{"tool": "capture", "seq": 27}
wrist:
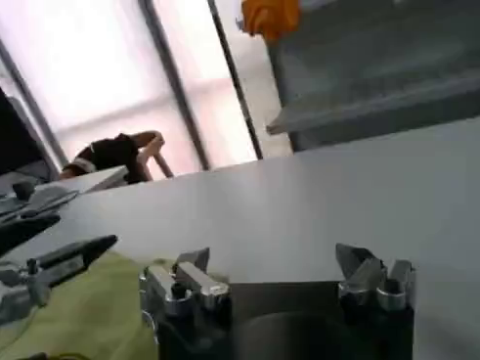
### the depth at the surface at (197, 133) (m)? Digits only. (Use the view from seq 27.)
2.05

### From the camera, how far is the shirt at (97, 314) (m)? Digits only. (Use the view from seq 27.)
0.35

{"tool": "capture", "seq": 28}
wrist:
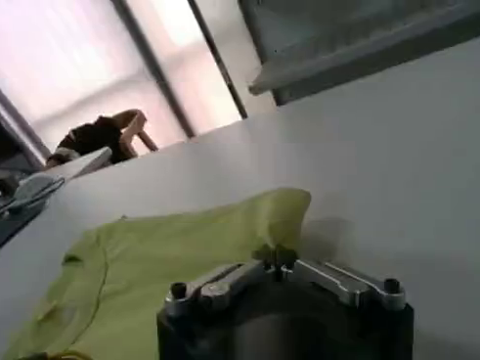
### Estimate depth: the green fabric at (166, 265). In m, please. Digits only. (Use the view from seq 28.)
0.31

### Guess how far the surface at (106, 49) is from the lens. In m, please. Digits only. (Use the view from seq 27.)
2.07

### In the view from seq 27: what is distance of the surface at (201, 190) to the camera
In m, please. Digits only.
0.61

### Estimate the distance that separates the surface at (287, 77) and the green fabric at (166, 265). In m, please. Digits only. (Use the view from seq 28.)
0.91

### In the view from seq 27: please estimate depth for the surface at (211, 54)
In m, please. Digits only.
1.80

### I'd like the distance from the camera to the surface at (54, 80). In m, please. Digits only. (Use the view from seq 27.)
2.32

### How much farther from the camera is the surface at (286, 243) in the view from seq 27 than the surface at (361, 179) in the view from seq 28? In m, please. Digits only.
0.06

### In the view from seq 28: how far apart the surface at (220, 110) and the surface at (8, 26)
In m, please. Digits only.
1.37

